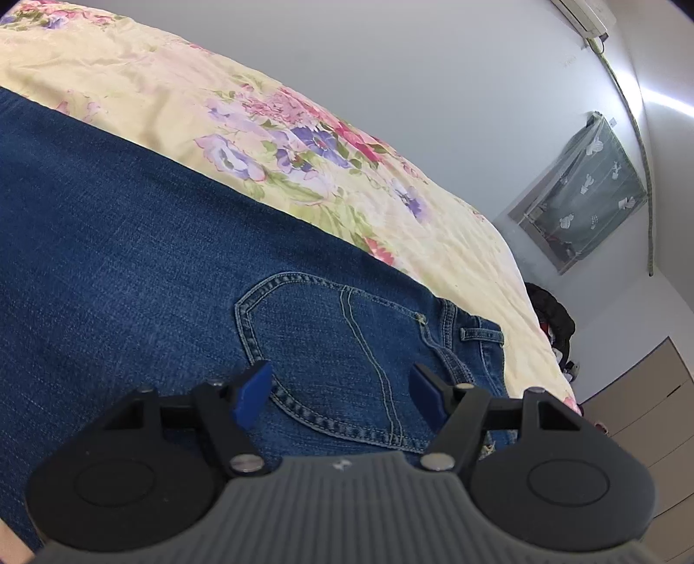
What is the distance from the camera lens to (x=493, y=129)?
1.57m

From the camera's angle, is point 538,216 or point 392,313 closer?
point 392,313

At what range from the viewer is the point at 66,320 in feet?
0.35

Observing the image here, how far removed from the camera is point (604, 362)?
88.33 inches

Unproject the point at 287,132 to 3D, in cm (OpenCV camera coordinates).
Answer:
(-7.8, -22.4, 41.0)

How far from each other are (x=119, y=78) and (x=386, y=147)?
1.899 feet

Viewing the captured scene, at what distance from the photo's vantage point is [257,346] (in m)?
0.17

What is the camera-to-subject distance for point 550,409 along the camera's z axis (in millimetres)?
74

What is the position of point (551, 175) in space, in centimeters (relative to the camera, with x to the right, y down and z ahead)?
(135.9, -78.2, 171.9)

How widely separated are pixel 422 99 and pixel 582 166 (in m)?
1.21

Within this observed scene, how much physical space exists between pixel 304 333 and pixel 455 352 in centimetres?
16.6

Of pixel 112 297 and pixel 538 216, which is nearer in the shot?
pixel 112 297

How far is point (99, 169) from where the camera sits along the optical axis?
0.539 feet

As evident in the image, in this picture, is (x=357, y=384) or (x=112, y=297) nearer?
(x=112, y=297)

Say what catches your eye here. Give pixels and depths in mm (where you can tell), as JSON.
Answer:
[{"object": "back pocket", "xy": [330, 347]}, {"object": "pants", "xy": [130, 243], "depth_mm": 156}]

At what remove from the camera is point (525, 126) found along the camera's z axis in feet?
5.03

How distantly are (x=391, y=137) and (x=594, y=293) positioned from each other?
222.0 cm

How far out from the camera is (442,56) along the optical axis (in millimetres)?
1319
